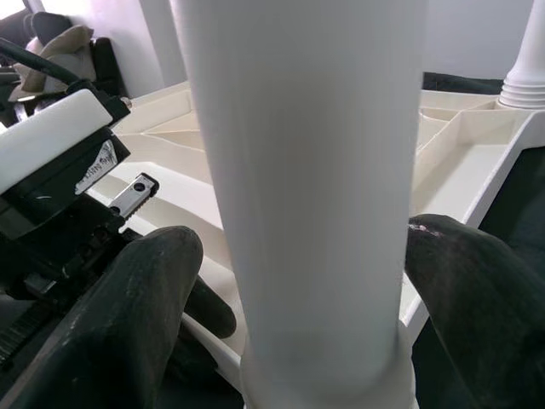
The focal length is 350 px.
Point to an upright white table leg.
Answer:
(306, 170)

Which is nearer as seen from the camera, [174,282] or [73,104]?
[174,282]

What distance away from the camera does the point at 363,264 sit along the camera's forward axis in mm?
61

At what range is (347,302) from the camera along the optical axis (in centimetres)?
6.4

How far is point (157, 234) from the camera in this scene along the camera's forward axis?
8.5cm

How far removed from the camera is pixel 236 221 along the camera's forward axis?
6.3cm

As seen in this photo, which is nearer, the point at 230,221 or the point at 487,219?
the point at 230,221

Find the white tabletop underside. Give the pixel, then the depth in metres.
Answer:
(464, 163), 0.339 metres

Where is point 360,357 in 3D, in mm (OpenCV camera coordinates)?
(18, 33, 70)

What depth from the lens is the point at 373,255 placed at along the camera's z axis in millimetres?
61

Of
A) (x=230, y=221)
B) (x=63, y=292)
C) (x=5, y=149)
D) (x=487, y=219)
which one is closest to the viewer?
(x=230, y=221)

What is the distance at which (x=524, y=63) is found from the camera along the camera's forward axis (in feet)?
0.990

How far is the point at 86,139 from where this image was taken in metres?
0.117

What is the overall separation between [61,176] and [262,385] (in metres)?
0.090

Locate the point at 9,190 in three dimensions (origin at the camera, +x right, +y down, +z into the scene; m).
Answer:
(-0.078, -0.002, 0.101)

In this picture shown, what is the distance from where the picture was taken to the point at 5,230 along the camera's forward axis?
109 mm

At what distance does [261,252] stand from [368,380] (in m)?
0.038

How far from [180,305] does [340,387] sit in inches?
1.58

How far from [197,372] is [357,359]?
0.120 metres
